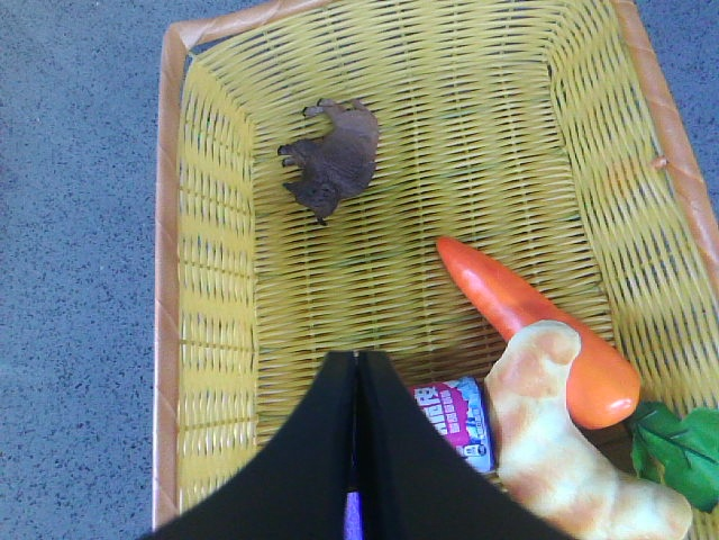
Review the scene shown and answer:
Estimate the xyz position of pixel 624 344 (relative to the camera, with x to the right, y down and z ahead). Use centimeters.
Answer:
(14.5, 4.8, 30.9)

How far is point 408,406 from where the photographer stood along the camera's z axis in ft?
0.294

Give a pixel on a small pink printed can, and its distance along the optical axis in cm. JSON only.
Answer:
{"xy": [455, 417], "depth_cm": 28.3}

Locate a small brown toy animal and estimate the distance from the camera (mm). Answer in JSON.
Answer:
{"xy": [335, 158], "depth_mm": 355}

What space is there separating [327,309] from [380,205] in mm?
77

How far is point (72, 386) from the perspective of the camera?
36.6 centimetres

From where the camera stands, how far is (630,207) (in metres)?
0.302

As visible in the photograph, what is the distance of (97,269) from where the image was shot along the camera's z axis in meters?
0.385

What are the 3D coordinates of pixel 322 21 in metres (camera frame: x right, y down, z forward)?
(-0.025, -0.141, 0.331)

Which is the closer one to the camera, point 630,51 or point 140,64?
point 630,51

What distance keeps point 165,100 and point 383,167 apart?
0.460ft

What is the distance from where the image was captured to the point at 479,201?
355 millimetres

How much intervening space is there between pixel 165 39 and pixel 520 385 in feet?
0.896

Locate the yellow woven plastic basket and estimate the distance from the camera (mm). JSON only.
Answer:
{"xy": [215, 282], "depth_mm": 324}

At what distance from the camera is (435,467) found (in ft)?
0.237

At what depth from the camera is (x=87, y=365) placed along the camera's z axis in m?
0.368

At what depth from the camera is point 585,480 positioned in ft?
0.857

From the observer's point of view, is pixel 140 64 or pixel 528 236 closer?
pixel 528 236

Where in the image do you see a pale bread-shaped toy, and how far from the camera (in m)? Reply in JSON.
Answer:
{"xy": [562, 432], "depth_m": 0.270}

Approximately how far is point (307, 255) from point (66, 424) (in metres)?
0.190

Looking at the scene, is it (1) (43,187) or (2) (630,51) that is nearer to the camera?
(2) (630,51)
